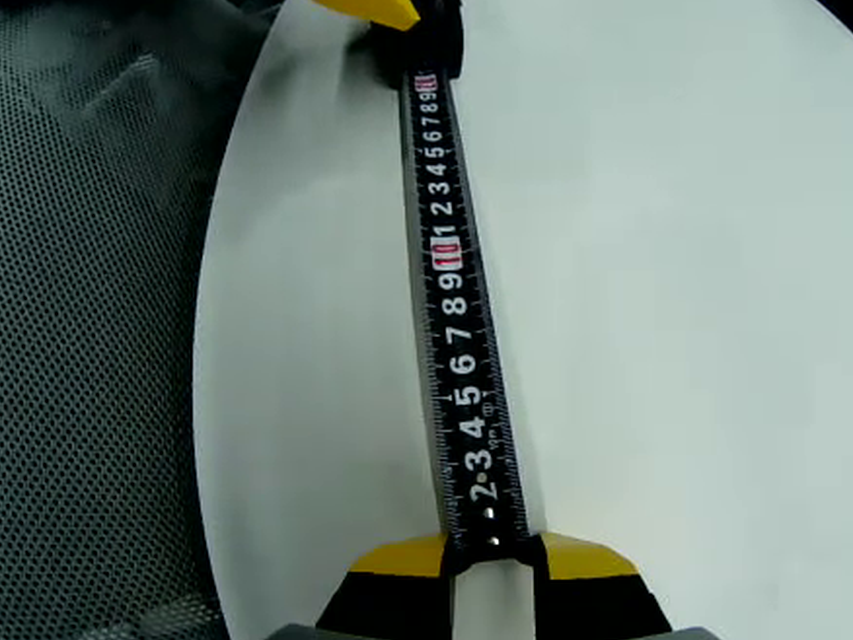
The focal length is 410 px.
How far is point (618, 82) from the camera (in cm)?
17.3
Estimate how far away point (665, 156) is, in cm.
15.9
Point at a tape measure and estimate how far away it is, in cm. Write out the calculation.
Pixel: (464, 393)
Opposite edges: (417, 325), (490, 313)
Size in the image = sqrt((490 - 417)**2 + (325 - 313)**2) = 74 px
True size ~ 2.5 cm
Distance from the camera = focal length * true size / size in the image = 410 * 2.5 / 74 = 13.9 cm
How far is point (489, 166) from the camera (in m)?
0.162
